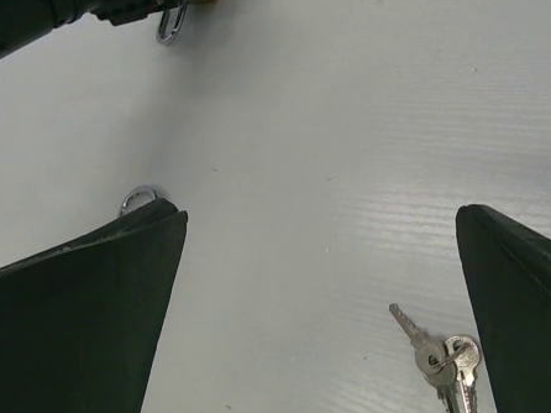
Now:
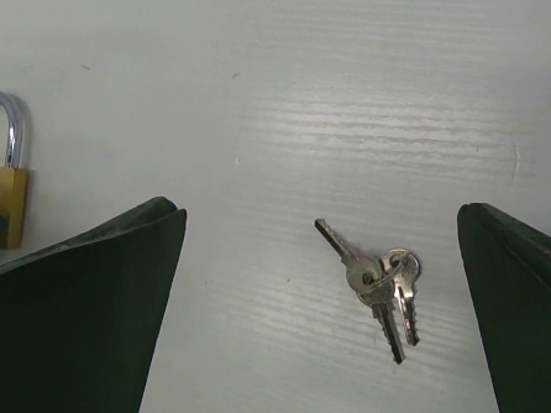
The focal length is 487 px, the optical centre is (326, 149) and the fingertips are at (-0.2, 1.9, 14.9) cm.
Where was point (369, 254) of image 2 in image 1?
[435, 339]
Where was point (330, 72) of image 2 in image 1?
[405, 179]
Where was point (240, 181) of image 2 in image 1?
[329, 268]
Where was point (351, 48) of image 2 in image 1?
[423, 160]
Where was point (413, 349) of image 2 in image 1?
out of view
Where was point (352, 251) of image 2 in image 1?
[420, 334]
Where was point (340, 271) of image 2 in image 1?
[410, 355]
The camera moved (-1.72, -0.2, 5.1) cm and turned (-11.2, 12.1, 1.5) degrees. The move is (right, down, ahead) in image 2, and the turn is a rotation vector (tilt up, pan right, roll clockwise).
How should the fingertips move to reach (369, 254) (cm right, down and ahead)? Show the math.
In image 1: (435, 339)
Lens distortion: small
With the camera's turn undone = (435, 339) rotated by (11.2, -12.1, -1.5) degrees = (331, 231)
Disparity in x = 331 − 369 = -38 px
Pixels from centre = 331 − 326 = 5 px
Depth = (focal length × move right − pixels from centre × move ahead) ÷ disparity = (487 × (-1.72) − 5 × 5.1) ÷ (-38) = (-837.64 − 25.5) ÷ (-38) = -863.14 ÷ (-38) = 22.7 cm
Right of the camera = (x − centre x) × depth ÷ focal length = (369 − 326) × 22.7 ÷ 487 = 2.0 cm
Down from the camera = (y − centre y) × depth ÷ focal length = (254 − 149) × 22.7 ÷ 487 = 4.9 cm
Offset = (right, down, depth) − fingertips = (2.0, 4.9, 22.7) − (-0.2, 1.9, 14.9) = (2.2, 3.0, 7.8) cm
Between the fingers? no
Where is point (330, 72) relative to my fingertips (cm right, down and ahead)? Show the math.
In image 1: (405, 179)
Lens distortion: small
With the camera's turn undone = (405, 179) rotated by (11.2, -12.1, -1.5) degrees = (301, 83)
Disparity in x = 301 − 330 = -29 px
Pixels from centre = 301 − 326 = -25 px
Depth = (focal length × move right − pixels from centre × move ahead) ÷ disparity = (487 × (-1.72) − (-25) × 5.1) ÷ (-29) = (-837.64 − (-127.5)) ÷ (-29) = -710.14 ÷ (-29) = 24.5 cm
Right of the camera = (x − centre x) × depth ÷ focal length = (330 − 326) × 24.5 ÷ 487 = 0.2 cm
Down from the camera = (y − centre y) × depth ÷ focal length = (72 − 149) × 24.5 ÷ 487 = -3.9 cm
Offset = (right, down, depth) − fingertips = (0.2, -3.9, 24.5) − (-0.2, 1.9, 14.9) = (0.4, -5.8, 9.6) cm
Between the fingers? no
